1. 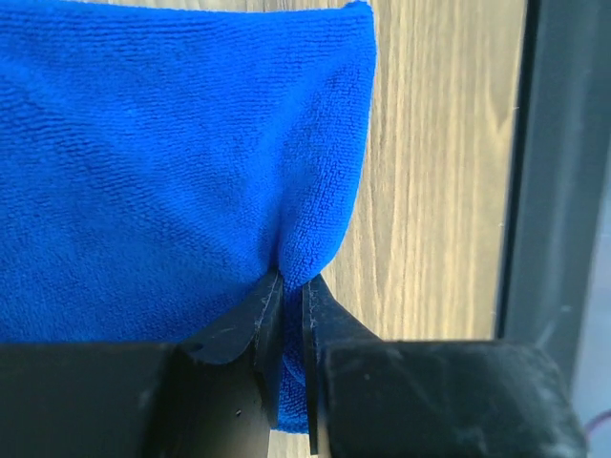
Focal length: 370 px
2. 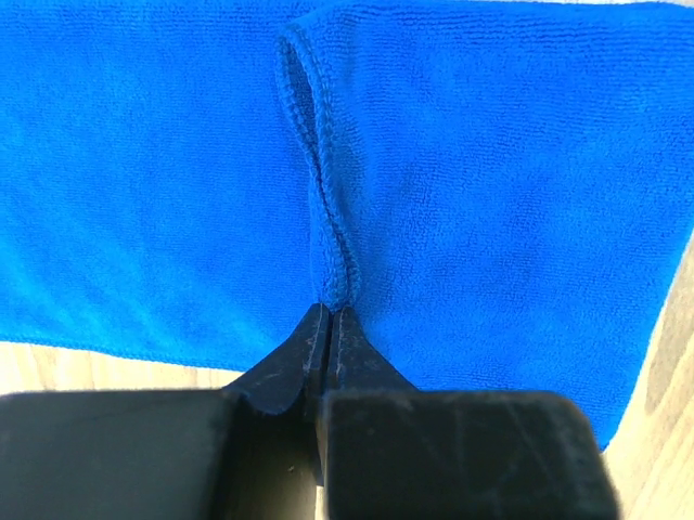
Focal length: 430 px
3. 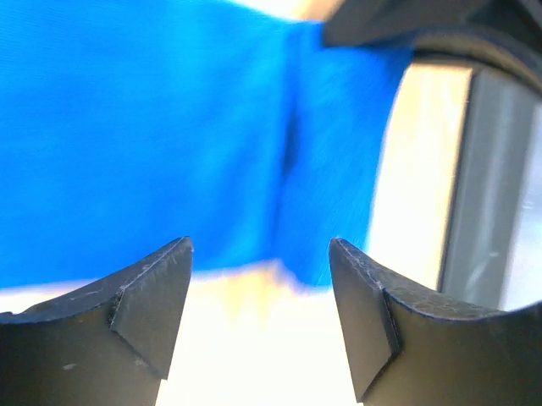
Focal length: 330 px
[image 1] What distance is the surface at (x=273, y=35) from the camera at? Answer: 0.111 m
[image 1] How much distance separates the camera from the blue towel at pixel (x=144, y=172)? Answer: 0.107 m
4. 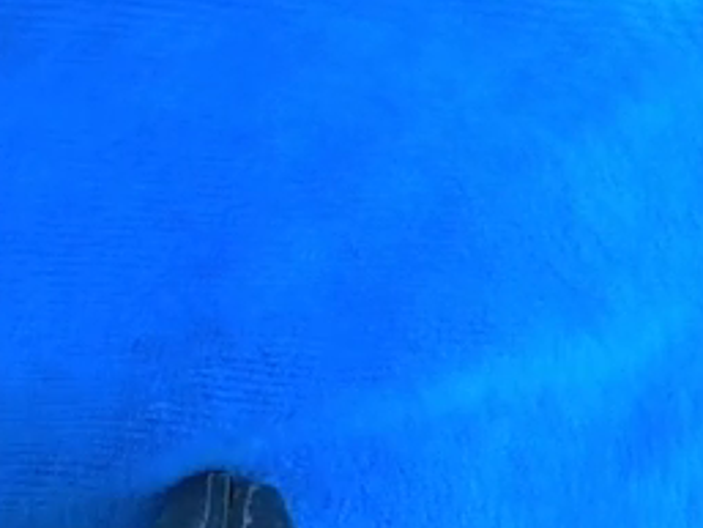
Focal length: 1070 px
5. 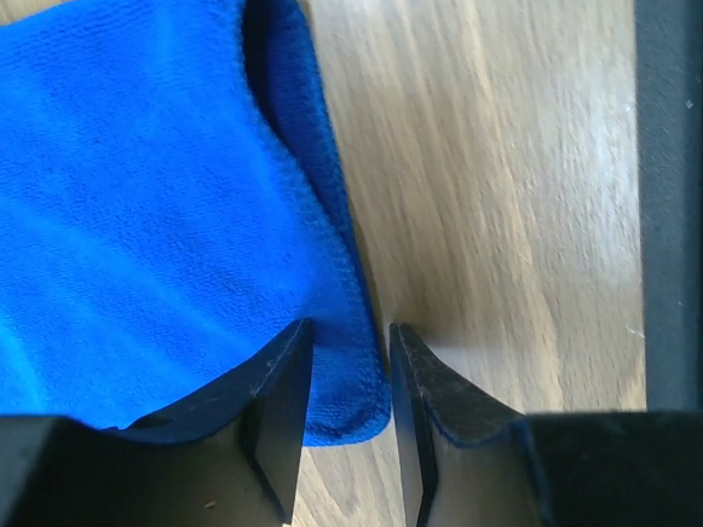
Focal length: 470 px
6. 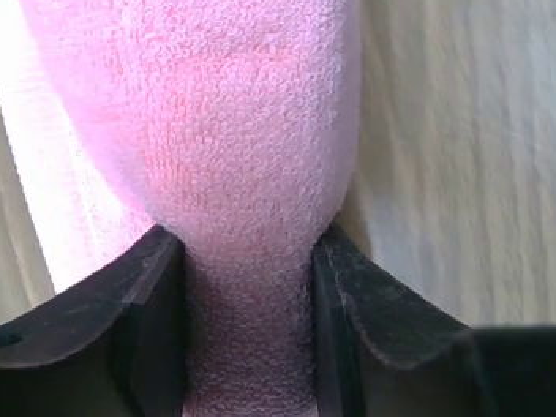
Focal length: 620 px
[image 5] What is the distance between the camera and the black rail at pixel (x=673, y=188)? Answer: 0.113 m
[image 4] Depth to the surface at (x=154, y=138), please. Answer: 0.129 m
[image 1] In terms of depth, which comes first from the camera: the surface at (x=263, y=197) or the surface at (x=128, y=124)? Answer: the surface at (x=128, y=124)
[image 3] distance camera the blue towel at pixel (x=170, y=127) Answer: 0.171 m
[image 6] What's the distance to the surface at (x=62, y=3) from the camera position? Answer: 0.114 m
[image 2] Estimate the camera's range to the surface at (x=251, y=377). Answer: 0.084 m
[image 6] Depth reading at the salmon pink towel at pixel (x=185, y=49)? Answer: 0.110 m
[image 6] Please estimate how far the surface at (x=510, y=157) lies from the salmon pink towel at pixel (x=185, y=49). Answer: 0.094 m
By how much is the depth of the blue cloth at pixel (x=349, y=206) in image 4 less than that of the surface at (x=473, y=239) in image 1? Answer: 0.090 m
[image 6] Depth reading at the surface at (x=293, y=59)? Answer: 0.111 m
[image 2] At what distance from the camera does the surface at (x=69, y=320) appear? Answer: 0.203 m
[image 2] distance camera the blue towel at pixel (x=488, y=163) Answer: 0.137 m
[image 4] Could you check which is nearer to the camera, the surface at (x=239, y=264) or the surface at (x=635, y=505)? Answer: the surface at (x=239, y=264)
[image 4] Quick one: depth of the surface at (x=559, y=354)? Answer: 0.153 m
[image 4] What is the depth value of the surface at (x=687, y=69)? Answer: 0.148 m
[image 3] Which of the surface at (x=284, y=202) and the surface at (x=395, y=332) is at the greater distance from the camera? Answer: the surface at (x=284, y=202)
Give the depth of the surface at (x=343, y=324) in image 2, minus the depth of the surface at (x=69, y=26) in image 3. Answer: -0.023 m
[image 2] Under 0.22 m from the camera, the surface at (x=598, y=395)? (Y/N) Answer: Y
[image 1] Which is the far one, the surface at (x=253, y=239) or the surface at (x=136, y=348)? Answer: the surface at (x=253, y=239)
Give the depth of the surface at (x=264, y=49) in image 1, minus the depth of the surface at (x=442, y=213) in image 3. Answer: -0.208 m
